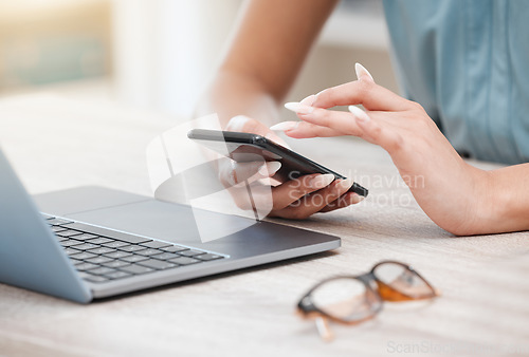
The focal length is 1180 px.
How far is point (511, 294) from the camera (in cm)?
81.8
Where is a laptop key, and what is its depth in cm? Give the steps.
Pixel: (108, 233)
Endpoints: (68, 225), (151, 240)
Apparent span = √((151 − 68)² + (240 − 225)²) = 84 px
Actual span ≈ 6.9 cm
Depth = focal length × actual span / apparent span = 1180 × 6.9 / 84 = 96.9 cm
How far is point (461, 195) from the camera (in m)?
1.01
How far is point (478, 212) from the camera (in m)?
1.01
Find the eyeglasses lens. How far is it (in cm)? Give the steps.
Pixel: (346, 299)
Endpoints: (312, 294), (379, 304)
Apparent span = √((379 − 312)² + (304 − 294)²) = 68 px
Actual span ≈ 4.7 cm
Depth = focal length × actual span / apparent span = 1180 × 4.7 / 68 = 81.6 cm
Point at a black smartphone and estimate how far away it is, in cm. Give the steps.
Pixel: (263, 152)
Endpoints: (189, 131), (367, 190)
Apparent span = √((367 − 189)² + (190 − 131)²) = 188 px
Actual span ≈ 15.9 cm
Depth = focal length × actual span / apparent span = 1180 × 15.9 / 188 = 99.8 cm
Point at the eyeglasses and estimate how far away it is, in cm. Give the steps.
Pixel: (362, 295)
Endpoints: (299, 313), (425, 279)
Apparent span = √((425 − 299)² + (313 − 279)²) = 131 px
Actual span ≈ 9.1 cm
Depth = focal length × actual span / apparent span = 1180 × 9.1 / 131 = 82.0 cm
